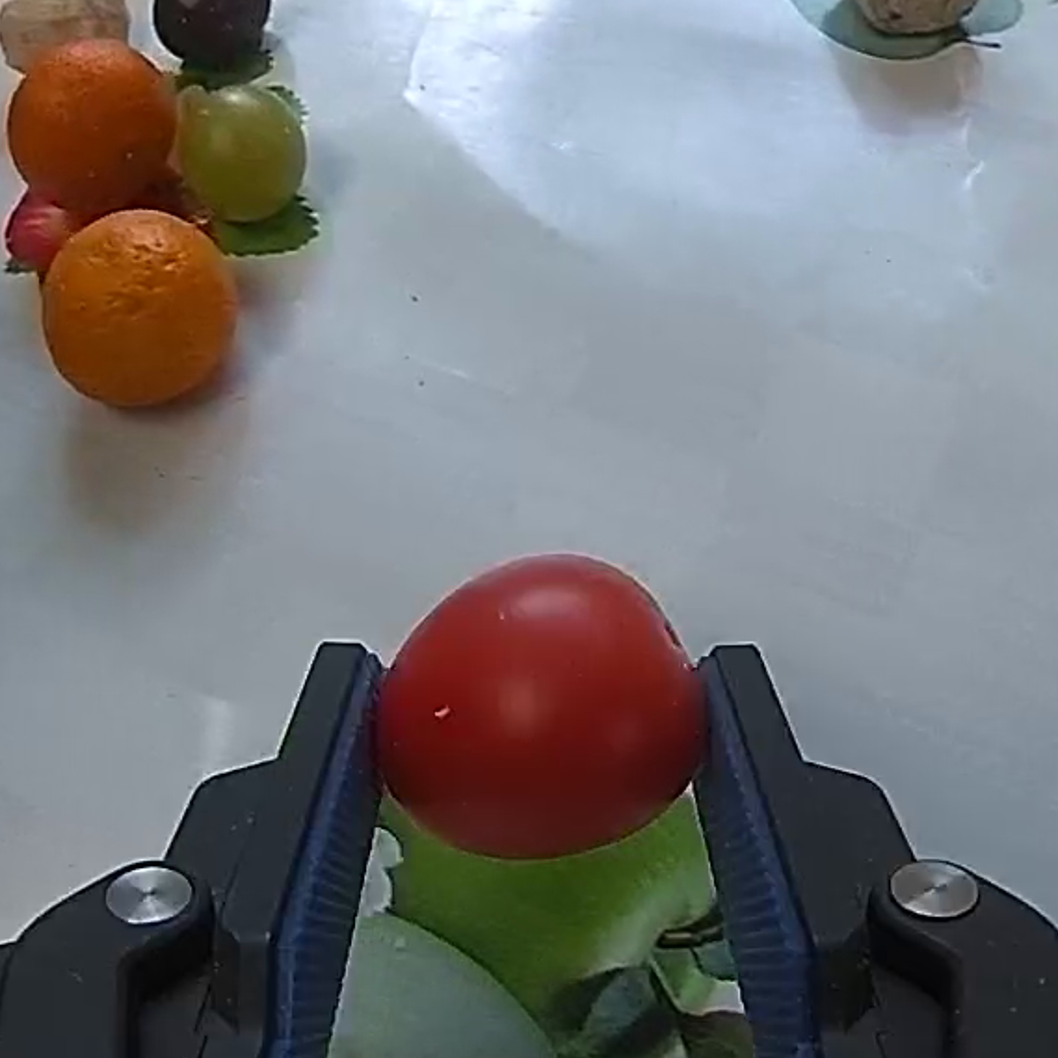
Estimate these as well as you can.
[request] If the robot exchanged the positions of the orange @ <132, 289> and the red tomato @ <547, 709>, would the red tomato @ <547, 709> appear on the left or right of the orange @ <132, 289>?
A. right B. left
[reply] B
[request] To move the red tomato @ <547, 709> onto the spot of the green grape @ <237, 138> by the shortest path, which way does it go in the image, left or right?
A. right B. left
[reply] B
[request] A robot must reject the incorrect claim about distance to the camera. Which does it reject: the orange @ <132, 289> is nearer or the red tomato @ <547, 709> is nearer?
A. the red tomato is nearer B. the orange is nearer
[reply] B
[request] To drag a selection box from the center of the green grape @ <237, 138> to the center of the red tomato @ <547, 709> in top-origin pixel coordinates, would the y displacement be negative or positive?
A. positive B. negative
[reply] A
